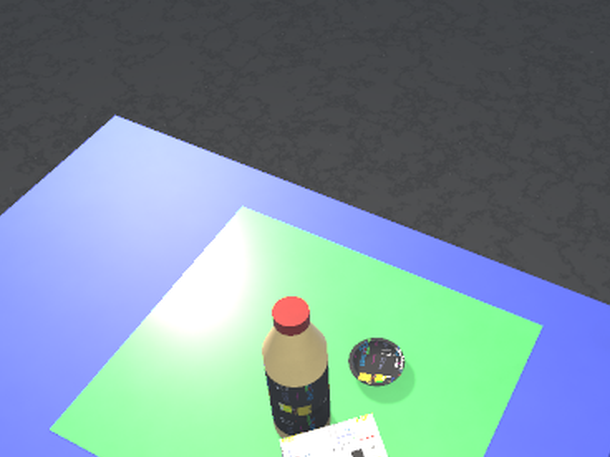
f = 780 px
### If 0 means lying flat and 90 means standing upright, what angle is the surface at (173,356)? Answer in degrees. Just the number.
0

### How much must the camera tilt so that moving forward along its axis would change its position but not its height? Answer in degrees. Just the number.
47

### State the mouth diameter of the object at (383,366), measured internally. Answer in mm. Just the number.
49

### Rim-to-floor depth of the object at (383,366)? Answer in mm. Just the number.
8

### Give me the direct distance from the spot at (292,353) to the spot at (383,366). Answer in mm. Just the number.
177

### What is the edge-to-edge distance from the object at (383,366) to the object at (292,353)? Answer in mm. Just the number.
37

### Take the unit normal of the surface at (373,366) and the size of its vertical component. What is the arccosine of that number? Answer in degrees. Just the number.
0

